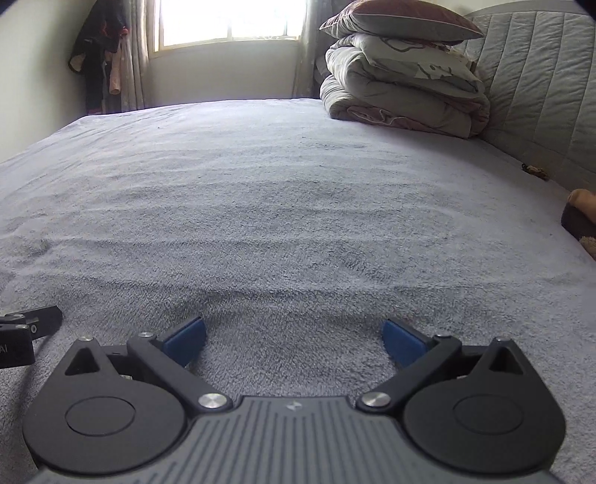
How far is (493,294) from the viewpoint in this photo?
0.542 feet

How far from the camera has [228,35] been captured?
185.4cm

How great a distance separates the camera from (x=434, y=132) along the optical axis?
71.7 centimetres

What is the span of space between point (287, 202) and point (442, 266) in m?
0.154

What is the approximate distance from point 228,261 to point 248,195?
113mm

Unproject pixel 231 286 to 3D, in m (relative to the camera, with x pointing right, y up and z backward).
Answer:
(-0.038, -0.021, -0.167)

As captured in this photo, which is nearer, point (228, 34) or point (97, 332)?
point (97, 332)

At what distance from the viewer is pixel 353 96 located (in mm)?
733

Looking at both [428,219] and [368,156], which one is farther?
[368,156]

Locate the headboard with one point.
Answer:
(540, 86)

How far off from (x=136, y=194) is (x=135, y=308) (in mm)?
192

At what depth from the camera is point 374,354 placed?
0.425ft

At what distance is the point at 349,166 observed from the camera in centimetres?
37.2

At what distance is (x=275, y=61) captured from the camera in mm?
1967

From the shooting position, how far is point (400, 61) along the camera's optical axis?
578 millimetres

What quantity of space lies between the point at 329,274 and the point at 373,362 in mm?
68

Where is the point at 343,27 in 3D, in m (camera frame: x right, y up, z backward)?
(0.173, 0.791, -0.723)

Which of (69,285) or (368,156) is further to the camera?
(368,156)
